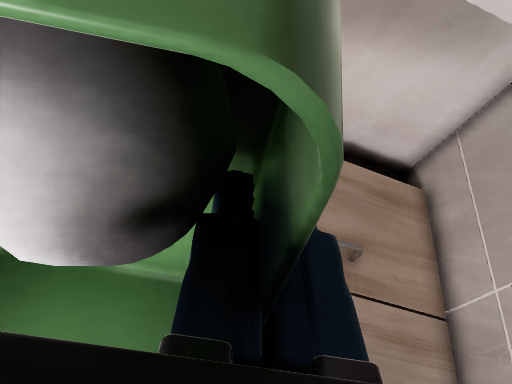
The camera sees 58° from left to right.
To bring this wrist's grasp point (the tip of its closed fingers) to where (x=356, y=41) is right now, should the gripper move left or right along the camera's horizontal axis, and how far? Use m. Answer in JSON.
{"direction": "right", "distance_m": 0.163}

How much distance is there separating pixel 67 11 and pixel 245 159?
11.9 centimetres

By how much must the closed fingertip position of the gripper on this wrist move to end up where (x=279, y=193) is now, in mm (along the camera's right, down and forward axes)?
(4, -7, -55)

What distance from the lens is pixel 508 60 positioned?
751 millimetres

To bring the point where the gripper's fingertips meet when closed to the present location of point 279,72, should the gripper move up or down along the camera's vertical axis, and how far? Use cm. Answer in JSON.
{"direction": "up", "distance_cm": 1.9}

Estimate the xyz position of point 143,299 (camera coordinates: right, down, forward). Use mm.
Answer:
(-57, 54, 231)

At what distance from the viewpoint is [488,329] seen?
2.225 ft

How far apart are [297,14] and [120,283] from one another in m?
0.20

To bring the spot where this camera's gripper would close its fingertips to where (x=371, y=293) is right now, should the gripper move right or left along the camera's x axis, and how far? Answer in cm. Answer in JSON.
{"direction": "right", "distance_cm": 18.0}

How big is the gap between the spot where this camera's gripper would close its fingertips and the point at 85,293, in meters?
0.12

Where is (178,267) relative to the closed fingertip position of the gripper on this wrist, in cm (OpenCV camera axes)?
(-4.1, 3.2, 8.2)

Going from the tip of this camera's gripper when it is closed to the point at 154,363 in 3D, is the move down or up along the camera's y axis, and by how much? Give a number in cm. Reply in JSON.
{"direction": "down", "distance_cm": 1.7}

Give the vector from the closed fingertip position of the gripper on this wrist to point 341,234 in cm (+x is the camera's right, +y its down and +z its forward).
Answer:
(14.0, 6.3, 60.4)

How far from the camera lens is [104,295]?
0.23m

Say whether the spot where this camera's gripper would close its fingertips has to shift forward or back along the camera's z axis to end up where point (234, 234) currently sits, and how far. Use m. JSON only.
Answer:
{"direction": "back", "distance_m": 0.042}

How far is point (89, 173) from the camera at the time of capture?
0.08 meters

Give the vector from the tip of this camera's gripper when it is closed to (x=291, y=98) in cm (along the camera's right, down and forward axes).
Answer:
(0.3, -1.7, -10.3)

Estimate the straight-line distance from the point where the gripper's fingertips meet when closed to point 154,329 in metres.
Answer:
0.10

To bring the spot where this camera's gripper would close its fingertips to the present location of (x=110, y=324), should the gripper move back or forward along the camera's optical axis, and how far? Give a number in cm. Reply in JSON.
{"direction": "forward", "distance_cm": 6.7}

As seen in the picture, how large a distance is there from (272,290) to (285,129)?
3.9 cm
